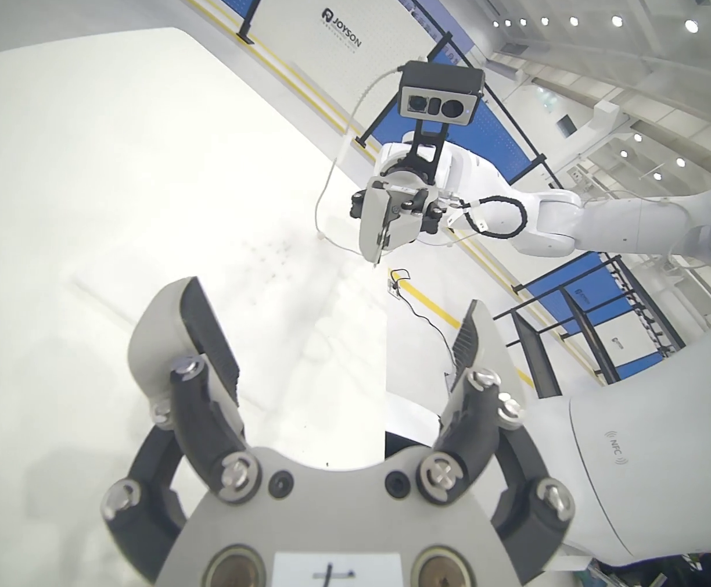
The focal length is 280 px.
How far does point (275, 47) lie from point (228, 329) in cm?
310.8

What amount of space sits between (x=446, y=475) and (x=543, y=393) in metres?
1.948

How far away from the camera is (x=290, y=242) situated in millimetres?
399

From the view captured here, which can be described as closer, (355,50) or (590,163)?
(355,50)

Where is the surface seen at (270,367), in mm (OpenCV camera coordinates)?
(-88, 77, 285)

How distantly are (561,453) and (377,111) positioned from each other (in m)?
3.020

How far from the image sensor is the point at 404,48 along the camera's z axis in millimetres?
2226

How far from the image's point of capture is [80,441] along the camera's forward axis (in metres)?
0.162

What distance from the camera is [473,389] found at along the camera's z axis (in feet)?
0.268

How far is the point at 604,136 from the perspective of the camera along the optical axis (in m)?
3.835

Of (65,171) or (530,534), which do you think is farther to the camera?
(65,171)

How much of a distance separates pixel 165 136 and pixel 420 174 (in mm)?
322

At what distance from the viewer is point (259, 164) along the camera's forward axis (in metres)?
0.441

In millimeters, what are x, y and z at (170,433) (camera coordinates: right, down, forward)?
(-52, 39, 74)

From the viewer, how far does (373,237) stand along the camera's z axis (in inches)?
8.91

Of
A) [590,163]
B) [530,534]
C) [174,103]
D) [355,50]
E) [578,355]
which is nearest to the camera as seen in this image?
[530,534]

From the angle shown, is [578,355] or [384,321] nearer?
[384,321]

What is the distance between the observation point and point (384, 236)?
21.7cm

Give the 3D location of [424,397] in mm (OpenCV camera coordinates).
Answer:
(382, 578, 1545)

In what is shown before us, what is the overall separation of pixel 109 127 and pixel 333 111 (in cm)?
285.9

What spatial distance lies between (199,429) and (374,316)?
40.7cm

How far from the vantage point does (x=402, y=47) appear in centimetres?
222.1

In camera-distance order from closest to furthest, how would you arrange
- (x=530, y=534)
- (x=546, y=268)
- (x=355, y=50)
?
1. (x=530, y=534)
2. (x=355, y=50)
3. (x=546, y=268)
